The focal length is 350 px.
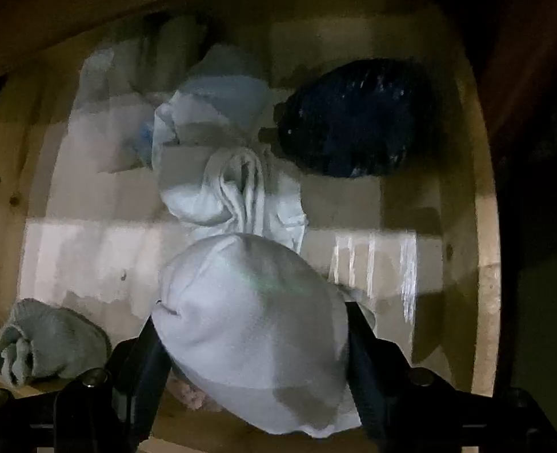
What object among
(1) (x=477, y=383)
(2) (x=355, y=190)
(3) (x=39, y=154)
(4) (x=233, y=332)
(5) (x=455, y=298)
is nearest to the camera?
(4) (x=233, y=332)

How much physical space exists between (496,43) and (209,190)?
6.02 inches

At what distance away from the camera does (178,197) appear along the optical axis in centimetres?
16.8

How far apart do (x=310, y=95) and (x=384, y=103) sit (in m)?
0.043

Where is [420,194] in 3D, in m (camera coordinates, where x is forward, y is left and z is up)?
(0.208, -0.089, 0.020)

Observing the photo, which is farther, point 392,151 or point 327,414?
point 392,151

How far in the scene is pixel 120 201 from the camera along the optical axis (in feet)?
0.848

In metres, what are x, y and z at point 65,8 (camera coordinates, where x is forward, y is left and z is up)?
(0.100, 0.082, 0.085)

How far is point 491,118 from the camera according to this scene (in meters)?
0.157

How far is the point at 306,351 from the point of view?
0.095 metres

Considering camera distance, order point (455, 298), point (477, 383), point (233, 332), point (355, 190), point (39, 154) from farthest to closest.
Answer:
point (39, 154)
point (355, 190)
point (455, 298)
point (477, 383)
point (233, 332)

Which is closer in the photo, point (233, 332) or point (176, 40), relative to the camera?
point (233, 332)

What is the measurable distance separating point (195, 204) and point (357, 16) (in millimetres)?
195

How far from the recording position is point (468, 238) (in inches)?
5.70

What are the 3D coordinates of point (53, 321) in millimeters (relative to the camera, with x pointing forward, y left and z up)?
(197, 149, -65)

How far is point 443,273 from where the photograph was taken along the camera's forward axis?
0.194m

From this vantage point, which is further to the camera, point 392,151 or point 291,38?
point 291,38

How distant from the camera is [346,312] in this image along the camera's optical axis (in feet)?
0.350

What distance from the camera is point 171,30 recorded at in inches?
9.03

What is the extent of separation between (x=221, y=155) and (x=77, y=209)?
0.570 feet

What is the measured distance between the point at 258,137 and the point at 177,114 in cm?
7.5

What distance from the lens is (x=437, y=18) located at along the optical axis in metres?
0.159
